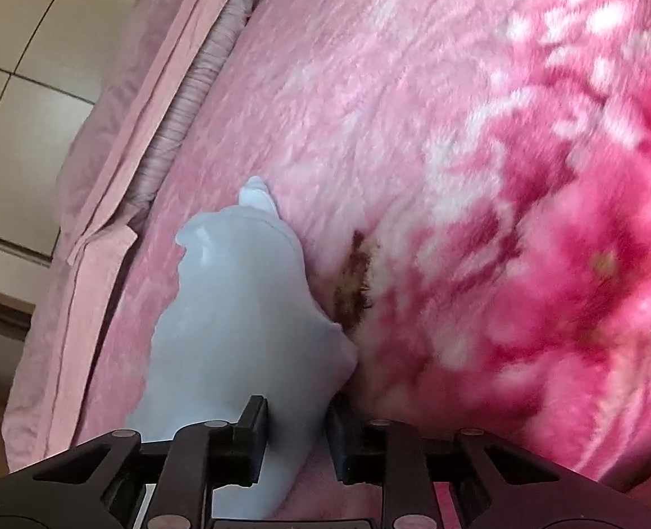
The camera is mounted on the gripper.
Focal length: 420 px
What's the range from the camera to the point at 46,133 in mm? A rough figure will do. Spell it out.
One thousand five hundred forty-four millimetres.

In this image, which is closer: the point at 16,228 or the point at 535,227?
The point at 535,227.

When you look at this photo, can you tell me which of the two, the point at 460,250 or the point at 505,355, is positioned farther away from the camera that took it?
The point at 460,250.

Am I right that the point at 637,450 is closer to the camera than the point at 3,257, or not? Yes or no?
Yes.

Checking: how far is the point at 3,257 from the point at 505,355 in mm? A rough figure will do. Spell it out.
Two thousand eighty millimetres.

